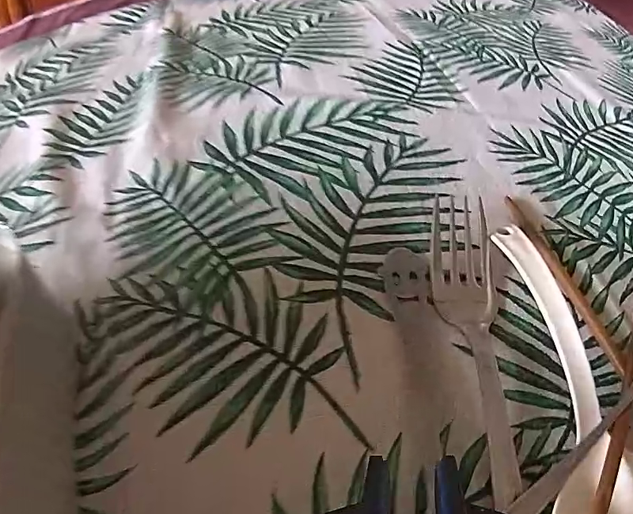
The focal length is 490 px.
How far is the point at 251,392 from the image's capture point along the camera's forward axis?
16.5cm

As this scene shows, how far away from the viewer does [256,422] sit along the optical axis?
0.16m

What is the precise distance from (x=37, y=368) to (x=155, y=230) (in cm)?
9.5

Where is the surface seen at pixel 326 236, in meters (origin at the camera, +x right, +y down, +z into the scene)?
(0.004, -0.009, 0.213)

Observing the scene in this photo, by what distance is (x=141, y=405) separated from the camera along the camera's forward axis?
16.3 centimetres

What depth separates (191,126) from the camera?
0.28 m

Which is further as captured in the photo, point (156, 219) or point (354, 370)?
point (156, 219)

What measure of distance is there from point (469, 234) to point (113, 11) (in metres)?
0.45

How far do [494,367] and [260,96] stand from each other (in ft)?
0.71

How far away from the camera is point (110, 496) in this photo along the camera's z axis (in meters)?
0.14

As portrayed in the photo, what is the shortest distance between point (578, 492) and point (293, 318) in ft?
0.40

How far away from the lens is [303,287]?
0.638ft

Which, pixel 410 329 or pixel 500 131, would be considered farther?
pixel 500 131

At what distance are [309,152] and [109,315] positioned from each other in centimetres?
12.9

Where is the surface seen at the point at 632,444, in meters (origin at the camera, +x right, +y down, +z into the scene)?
(0.116, 0.066, 0.143)

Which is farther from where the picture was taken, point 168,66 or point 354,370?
point 168,66

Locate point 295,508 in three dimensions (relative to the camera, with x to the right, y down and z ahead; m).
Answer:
(-0.009, 0.077, 0.137)

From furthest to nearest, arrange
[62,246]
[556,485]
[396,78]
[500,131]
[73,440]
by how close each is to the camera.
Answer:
[396,78]
[500,131]
[62,246]
[73,440]
[556,485]

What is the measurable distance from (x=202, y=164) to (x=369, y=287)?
0.388ft

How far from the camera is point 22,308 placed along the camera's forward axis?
5.36 inches

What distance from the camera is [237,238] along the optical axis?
21.4cm

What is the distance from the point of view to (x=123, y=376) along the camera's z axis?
6.70 inches

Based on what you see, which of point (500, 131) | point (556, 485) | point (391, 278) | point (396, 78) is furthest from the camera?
point (396, 78)
